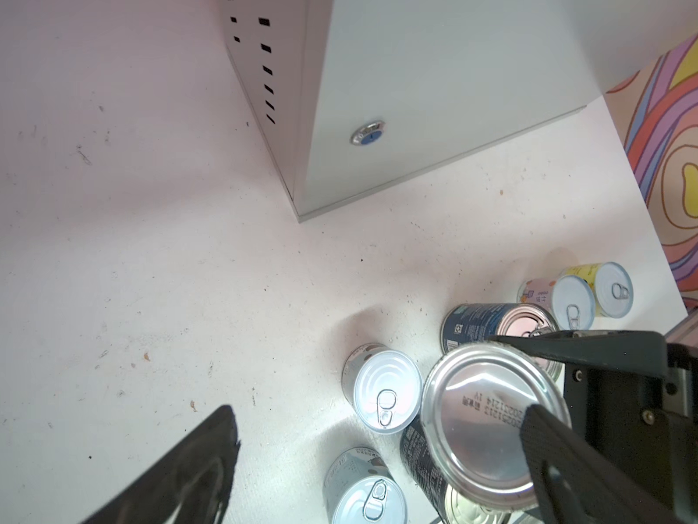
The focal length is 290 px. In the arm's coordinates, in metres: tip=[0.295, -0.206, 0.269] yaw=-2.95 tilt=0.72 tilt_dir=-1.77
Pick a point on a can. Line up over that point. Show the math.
Can: pixel (381, 376)
Spot straight below the gripper: (305, 349)
Gap right in the picture ≈ 0.071 m
Gap up in the picture ≈ -0.023 m
Picture right, in the arm's axes = (cos(yaw), sin(yaw)) = (cos(-2.95), sin(-2.95)) = (-0.982, -0.190)
Picture up, in the arm's axes = (-sin(yaw), cos(yaw)) = (0.190, -0.982)
Move = gap right × picture right + gap up × picture up = 0.071 × (-0.982, -0.190) + (-0.023) × (0.190, -0.982) = (-0.074, 0.009) m
Goal = tip + move = (0.295, -0.206) + (-0.074, 0.009) = (0.221, -0.197) m
Length of the move = √((-0.074)² + 0.009²) = 0.075 m
Already lined up (within 0.02 m)? 0.075 ≥ 0.02, so no
